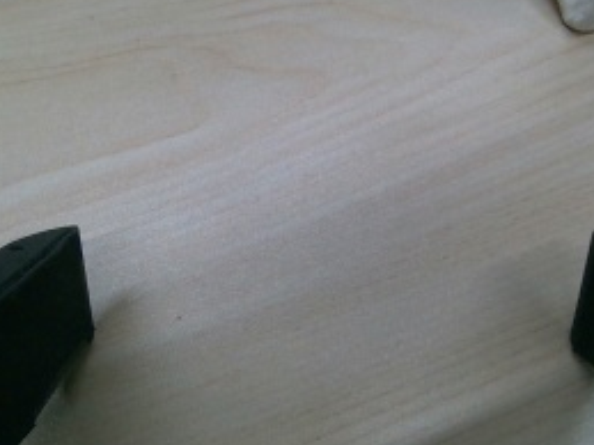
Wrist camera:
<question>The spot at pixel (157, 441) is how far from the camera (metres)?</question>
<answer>0.094 m</answer>
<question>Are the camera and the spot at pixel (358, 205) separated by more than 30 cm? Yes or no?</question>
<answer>no</answer>
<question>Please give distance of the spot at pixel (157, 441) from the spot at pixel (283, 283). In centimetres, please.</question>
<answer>3.9 cm</answer>
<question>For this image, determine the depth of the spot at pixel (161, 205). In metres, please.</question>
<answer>0.113 m</answer>
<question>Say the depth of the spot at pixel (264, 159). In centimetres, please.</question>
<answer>11.9 cm</answer>
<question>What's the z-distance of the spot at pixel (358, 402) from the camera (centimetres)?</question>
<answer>9.7 cm</answer>
